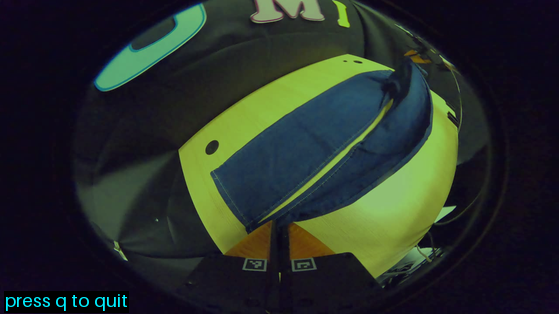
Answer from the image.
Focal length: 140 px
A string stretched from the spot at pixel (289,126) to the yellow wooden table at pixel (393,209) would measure 14 inches.
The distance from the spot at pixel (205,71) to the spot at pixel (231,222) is 17 inches.
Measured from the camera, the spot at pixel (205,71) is 10 inches away.
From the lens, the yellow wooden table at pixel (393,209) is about 8 inches away.
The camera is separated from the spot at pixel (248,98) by 19 inches.
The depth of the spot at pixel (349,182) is 10 inches.
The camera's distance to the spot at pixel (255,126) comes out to 16 inches.
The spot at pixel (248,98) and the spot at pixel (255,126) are 7 inches apart.
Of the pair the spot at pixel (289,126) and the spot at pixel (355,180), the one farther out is the spot at pixel (289,126).
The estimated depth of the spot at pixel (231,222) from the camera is 11 inches.
